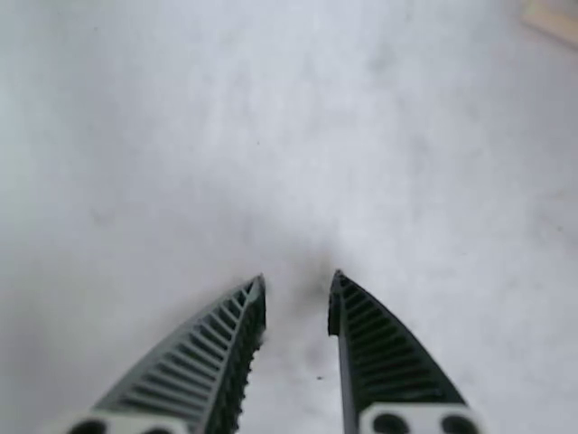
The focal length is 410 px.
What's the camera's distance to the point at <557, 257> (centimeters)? 12.2
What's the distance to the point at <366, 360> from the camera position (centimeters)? 9.3
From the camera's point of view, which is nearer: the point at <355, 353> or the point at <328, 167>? point at <355, 353>
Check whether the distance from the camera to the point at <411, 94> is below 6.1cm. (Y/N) N
